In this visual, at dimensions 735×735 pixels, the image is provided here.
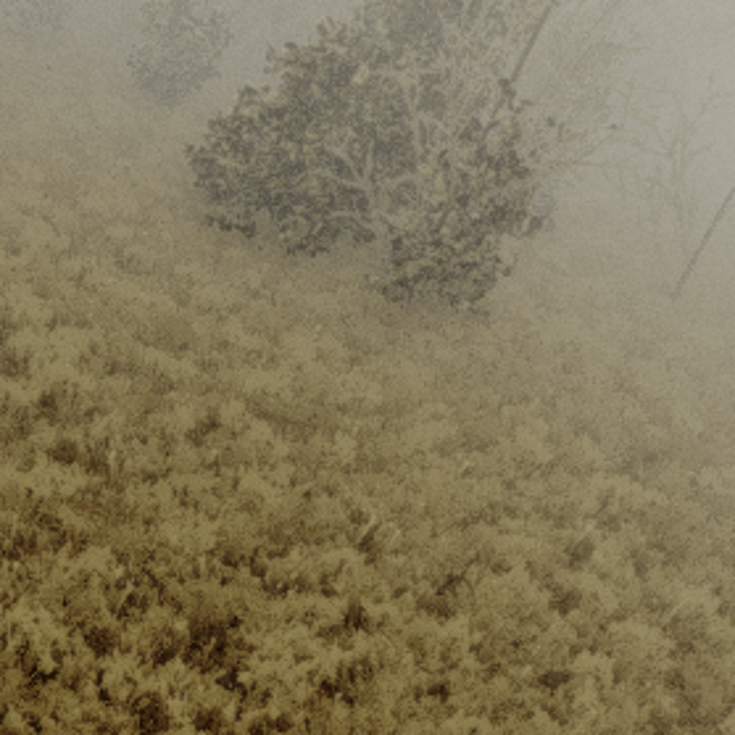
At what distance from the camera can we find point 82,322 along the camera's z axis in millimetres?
10742

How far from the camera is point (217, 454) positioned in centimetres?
880

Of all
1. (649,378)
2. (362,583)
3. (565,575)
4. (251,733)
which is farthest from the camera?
(649,378)

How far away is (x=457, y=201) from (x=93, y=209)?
6087mm

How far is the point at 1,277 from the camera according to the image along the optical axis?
10.7 m

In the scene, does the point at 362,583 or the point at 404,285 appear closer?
the point at 362,583

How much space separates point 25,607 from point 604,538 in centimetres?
690

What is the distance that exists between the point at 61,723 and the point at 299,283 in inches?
402

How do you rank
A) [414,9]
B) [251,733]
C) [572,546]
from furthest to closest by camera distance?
[414,9], [572,546], [251,733]

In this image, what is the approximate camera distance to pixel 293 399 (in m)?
10.9

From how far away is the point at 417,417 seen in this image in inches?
447

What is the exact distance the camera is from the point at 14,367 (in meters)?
9.31

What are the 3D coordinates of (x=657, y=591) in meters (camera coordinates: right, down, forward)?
(3.02, 2.44, 9.34)

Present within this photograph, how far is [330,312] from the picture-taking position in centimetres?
1413

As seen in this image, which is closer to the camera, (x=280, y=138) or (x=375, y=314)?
(x=375, y=314)

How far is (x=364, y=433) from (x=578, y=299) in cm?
938

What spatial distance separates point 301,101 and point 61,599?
11559 mm

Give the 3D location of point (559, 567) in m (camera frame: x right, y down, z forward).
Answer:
(1.92, 2.09, 8.86)

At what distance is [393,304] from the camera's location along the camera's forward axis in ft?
47.1

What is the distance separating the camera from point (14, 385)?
803cm

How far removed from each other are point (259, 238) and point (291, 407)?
6160mm

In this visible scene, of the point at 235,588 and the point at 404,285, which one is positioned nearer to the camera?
the point at 235,588

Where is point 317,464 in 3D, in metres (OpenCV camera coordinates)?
(-0.58, 1.09, 9.19)
